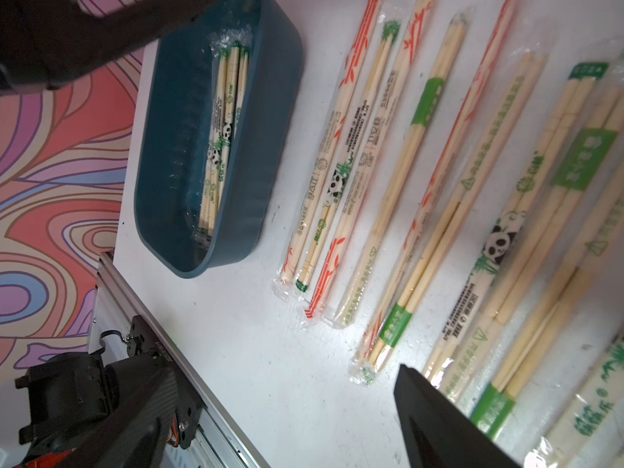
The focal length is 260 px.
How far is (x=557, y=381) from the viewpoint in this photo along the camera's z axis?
0.471 ft

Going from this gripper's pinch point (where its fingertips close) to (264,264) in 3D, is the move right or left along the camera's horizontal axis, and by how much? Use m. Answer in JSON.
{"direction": "left", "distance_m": 0.041}

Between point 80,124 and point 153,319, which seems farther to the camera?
point 80,124

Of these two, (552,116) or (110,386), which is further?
(110,386)

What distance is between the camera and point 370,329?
18.6 cm

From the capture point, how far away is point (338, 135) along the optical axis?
0.709 ft

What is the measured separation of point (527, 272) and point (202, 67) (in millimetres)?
353

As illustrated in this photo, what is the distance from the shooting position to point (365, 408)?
19.8cm

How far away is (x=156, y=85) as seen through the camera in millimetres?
279

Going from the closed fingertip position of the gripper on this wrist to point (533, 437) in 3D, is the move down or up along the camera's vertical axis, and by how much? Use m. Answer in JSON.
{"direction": "down", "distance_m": 0.048}

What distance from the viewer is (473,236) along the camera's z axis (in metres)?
0.17

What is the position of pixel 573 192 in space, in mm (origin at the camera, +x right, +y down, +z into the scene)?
(130, -20, 143)

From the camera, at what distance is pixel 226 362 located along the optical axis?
0.29 m

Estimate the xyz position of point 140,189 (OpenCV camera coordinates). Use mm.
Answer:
(-196, -48, 284)

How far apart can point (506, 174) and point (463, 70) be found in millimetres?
67

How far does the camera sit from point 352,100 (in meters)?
0.21

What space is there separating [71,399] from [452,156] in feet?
1.36

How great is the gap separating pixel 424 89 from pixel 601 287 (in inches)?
5.32

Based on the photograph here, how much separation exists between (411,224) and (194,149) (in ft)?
0.87

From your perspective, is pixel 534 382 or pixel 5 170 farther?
pixel 5 170

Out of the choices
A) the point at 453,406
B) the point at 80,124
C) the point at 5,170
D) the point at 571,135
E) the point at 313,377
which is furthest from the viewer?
the point at 80,124

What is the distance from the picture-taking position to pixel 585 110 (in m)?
0.14

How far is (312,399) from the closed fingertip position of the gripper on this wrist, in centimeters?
15.1

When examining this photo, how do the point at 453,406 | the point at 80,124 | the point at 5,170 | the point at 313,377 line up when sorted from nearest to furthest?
the point at 453,406 → the point at 313,377 → the point at 5,170 → the point at 80,124

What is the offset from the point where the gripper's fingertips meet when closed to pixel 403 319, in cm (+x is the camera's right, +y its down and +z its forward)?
(6.8, 0.3, 8.7)

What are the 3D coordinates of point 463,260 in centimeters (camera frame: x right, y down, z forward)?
(9.2, 1.5, 16.9)

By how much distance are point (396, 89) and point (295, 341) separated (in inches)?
8.00
